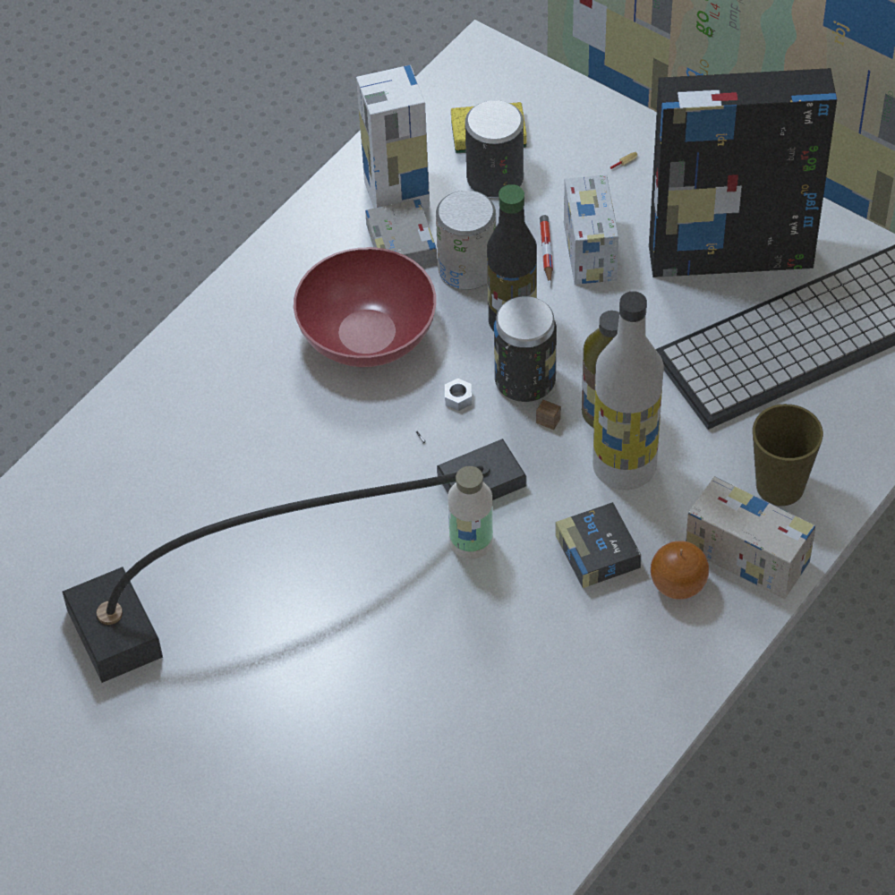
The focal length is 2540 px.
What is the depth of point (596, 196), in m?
3.148
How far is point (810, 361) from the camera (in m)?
3.072
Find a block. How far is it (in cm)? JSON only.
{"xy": [548, 414], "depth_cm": 302.2}
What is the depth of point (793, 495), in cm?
295.0
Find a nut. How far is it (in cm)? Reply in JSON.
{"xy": [455, 388], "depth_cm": 307.3}
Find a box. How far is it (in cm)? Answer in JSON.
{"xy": [598, 545], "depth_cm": 290.7}
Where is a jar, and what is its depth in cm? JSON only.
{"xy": [524, 349], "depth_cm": 298.4}
